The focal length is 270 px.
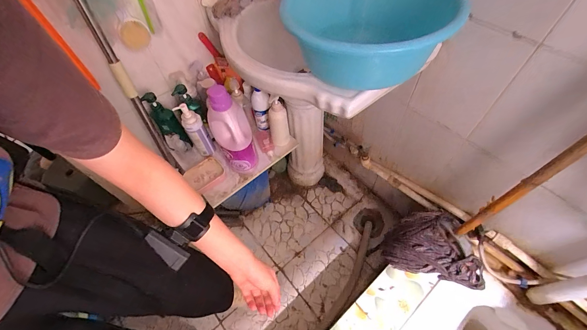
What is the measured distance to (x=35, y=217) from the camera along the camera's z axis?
0.346 m

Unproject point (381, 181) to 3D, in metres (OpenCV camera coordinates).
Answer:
(0.399, 0.075, 1.205)

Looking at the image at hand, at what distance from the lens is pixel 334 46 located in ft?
1.535

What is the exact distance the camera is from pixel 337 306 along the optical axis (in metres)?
1.032

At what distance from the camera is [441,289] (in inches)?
33.48

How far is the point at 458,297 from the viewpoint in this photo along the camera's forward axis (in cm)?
83.8

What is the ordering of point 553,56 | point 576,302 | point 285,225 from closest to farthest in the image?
point 553,56 < point 576,302 < point 285,225

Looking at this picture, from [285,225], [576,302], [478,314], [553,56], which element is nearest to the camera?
[553,56]

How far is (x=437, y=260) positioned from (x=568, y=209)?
1.177 feet

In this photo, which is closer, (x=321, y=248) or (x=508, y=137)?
(x=508, y=137)

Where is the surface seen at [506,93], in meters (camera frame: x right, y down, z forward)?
(0.489, -0.165, 0.608)

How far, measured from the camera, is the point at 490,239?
84.8 centimetres

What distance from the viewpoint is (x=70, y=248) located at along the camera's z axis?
40.4 cm

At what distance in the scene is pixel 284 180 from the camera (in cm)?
131.4

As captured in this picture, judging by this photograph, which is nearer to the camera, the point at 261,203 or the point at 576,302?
the point at 576,302

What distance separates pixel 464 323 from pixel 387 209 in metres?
0.472

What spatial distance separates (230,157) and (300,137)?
0.284 metres

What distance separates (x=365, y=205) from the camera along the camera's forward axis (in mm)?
1226

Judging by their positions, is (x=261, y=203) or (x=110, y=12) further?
(x=261, y=203)

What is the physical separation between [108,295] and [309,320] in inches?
30.10

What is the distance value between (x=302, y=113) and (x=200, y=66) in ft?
1.270

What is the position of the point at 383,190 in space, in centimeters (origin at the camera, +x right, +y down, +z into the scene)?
(40.6, 11.7, 119.8)

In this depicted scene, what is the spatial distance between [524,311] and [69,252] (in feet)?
3.826
